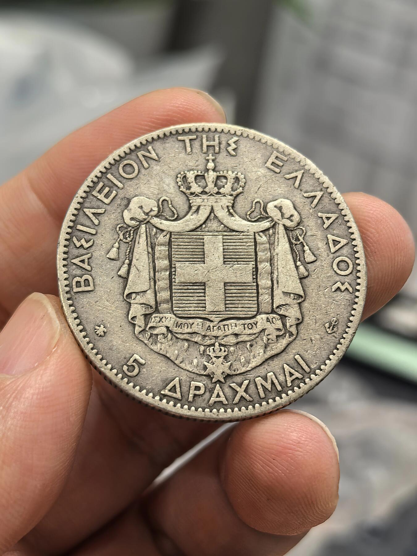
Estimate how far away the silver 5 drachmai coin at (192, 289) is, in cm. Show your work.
Endpoints: (56, 272), (365, 272)
Real span ≈ 3.7 cm
Span in pixels = 365 - 56 = 309 px
Focal length ≈ 870 px
Distance = focal length × real span / span in pixels = 870 × 3.7 / 309 = 10.4 cm
